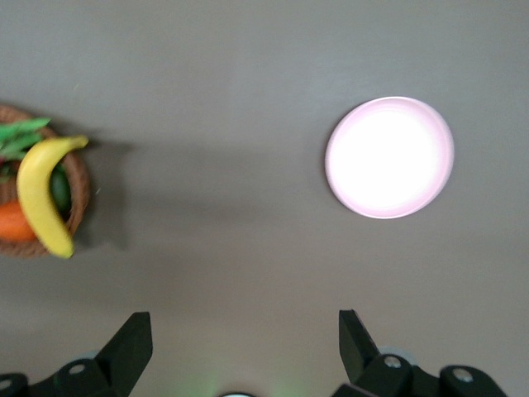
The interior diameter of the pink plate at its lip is 0.187 meters.
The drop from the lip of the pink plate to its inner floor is 0.015 meters.
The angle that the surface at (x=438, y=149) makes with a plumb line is 64°.
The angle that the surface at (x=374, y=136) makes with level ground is 3°.
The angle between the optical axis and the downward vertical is 15°.
